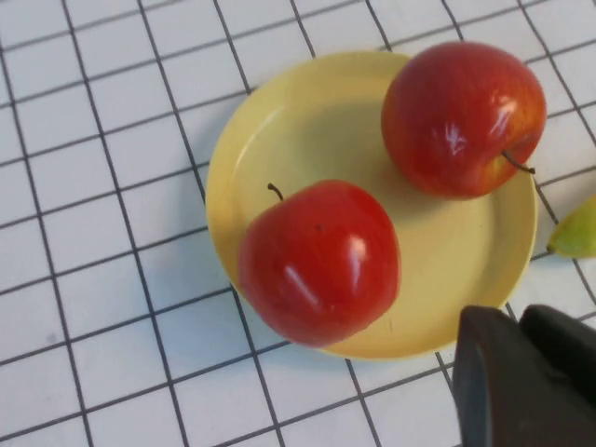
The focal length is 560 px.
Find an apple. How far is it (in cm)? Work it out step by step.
Position in the image: (464, 115)
Endpoints: (382, 120), (545, 120)
Span in the image = 545 - 382 = 163 px
Actual span ≈ 7.8 cm
Distance = focal length × actual span / span in the image = 560 × 7.8 / 163 = 26.8 cm
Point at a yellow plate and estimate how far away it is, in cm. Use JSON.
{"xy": [307, 128], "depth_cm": 34.2}
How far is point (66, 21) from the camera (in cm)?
37.1
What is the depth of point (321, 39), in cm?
36.2
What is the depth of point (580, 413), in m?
0.072
